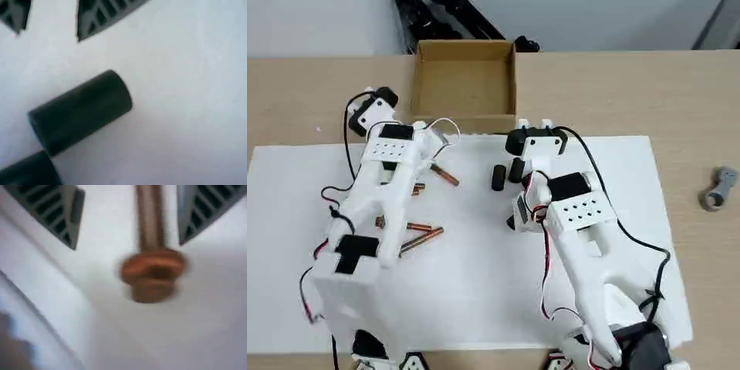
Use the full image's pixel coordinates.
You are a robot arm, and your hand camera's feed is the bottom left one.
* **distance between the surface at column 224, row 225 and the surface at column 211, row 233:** 1.4 cm
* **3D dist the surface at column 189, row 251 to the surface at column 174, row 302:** 4.8 cm
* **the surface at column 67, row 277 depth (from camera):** 13.7 cm
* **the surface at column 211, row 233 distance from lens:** 14.9 cm
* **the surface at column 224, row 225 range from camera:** 14.9 cm
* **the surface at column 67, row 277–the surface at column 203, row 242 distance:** 11.7 cm
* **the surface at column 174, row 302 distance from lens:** 16.1 cm
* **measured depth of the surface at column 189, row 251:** 15.0 cm
